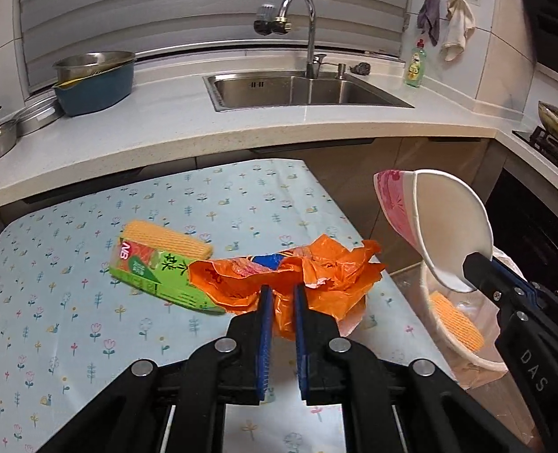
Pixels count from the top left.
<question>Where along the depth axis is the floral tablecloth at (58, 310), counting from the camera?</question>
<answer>Approx. 25.9 cm</answer>
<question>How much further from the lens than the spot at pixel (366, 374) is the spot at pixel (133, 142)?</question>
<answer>Approx. 38.1 cm</answer>
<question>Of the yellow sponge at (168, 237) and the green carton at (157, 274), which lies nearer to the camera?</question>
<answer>The green carton</answer>
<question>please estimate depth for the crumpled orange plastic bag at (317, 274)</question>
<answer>Approx. 13.2 cm</answer>
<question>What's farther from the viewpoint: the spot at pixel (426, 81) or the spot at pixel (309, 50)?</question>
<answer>The spot at pixel (426, 81)</answer>
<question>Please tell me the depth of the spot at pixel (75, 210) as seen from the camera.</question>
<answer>Approx. 40.3 cm</answer>
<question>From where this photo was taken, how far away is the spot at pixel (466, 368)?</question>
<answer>Approx. 26.5 cm</answer>
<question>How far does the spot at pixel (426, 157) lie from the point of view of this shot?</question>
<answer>Approx. 71.2 cm</answer>
